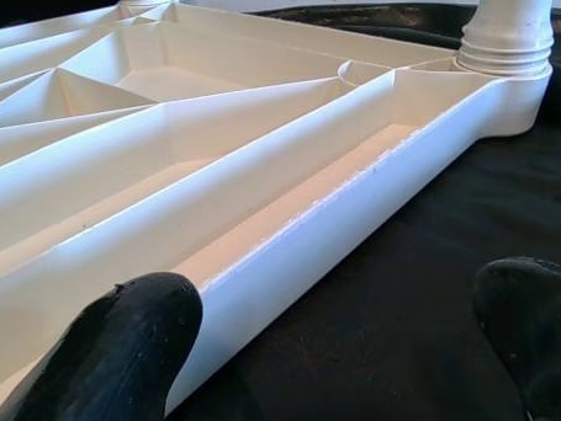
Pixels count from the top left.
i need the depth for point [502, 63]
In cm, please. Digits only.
25.5
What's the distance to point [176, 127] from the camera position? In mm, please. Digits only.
245
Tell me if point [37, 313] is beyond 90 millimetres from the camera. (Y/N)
Y
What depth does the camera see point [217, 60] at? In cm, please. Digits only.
37.7
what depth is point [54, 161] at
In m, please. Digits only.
0.206
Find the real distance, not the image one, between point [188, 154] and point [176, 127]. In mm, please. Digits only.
17
